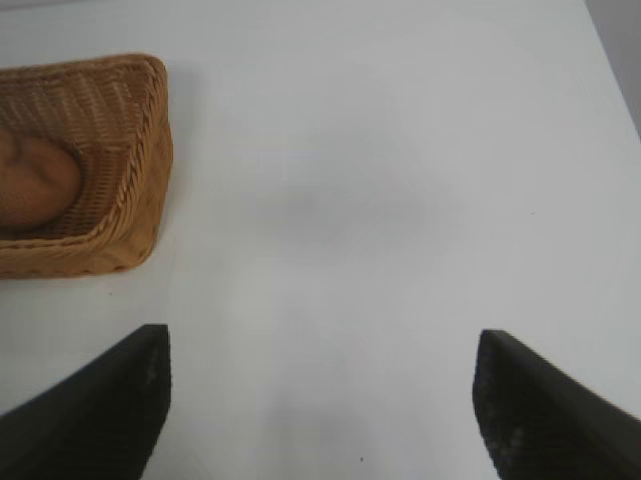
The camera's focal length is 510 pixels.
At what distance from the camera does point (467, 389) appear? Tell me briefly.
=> Seen from the camera, point (467, 389) lies at a depth of 0.32 m.
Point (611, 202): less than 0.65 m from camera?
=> yep
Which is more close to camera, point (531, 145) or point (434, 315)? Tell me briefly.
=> Point (531, 145) and point (434, 315) differ in depth, and the closer of them is point (434, 315).
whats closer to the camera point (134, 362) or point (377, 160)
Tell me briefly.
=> Looking at point (134, 362) and point (377, 160), the camera sits closer to point (134, 362).
